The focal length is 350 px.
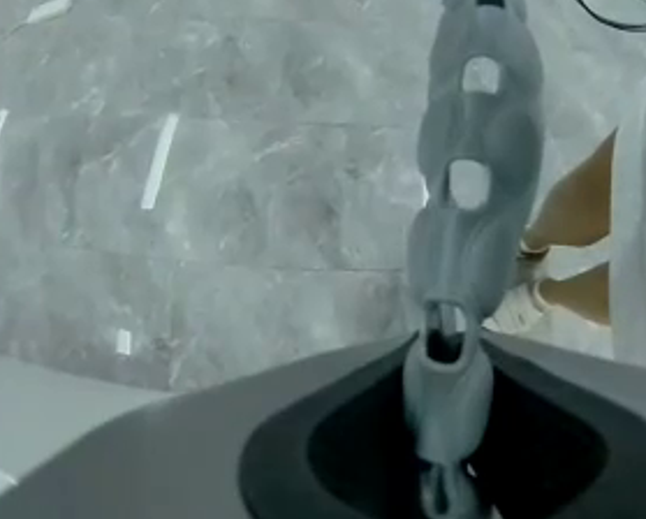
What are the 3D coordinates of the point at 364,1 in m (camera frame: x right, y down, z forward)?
(0.099, -0.971, 1.107)

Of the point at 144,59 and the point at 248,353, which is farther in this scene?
the point at 144,59

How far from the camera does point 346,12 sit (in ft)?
3.611

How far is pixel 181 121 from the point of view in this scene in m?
1.086

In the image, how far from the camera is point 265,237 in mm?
994

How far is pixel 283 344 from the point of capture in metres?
0.948

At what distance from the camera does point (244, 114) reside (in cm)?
106.4

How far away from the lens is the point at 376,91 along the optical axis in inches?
40.54

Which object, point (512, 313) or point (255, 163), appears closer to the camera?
point (512, 313)

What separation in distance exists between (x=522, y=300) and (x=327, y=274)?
0.512 meters

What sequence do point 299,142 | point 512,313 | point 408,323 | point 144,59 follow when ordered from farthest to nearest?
point 144,59, point 299,142, point 408,323, point 512,313

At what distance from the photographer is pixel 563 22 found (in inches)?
38.76

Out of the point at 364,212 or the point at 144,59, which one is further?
the point at 144,59

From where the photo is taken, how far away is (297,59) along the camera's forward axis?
108.1 centimetres

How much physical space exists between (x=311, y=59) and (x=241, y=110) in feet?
0.949

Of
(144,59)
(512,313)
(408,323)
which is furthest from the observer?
(144,59)

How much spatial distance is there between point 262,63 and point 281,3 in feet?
1.007

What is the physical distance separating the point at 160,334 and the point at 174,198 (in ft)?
1.223

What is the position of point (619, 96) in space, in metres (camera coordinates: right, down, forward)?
(1.104, -0.586, 0.900)

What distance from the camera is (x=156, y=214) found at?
3.412ft

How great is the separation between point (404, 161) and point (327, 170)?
0.226 meters

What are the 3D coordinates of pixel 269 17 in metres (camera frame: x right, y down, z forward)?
(-0.251, -0.859, 1.131)

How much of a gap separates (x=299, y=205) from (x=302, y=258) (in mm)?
148
